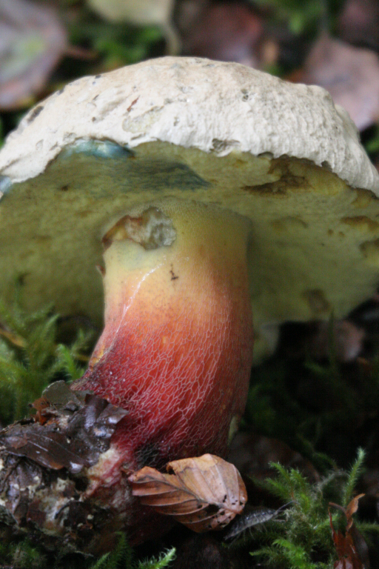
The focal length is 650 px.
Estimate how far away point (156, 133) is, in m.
0.198
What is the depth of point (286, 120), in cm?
20.8
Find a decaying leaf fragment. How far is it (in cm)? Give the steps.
Pixel: (194, 491)
Endpoints: (132, 484), (246, 497)
Span in pixels = √((246 − 132)² + (497 − 484)²) = 115 px
Physical span ≈ 3.7 cm
Depth = focal length × physical span / span in pixels = 650 × 3.7 / 115 = 20.9 cm
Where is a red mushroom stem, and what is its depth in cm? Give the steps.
Pixel: (175, 331)
Endpoints: (161, 464), (183, 202)
Span in pixels = √((183 − 161)² + (464 − 202)²) = 263 px
Physical span ≈ 9.7 cm
Depth = focal length × physical span / span in pixels = 650 × 9.7 / 263 = 24.0 cm
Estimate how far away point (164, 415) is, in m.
0.222
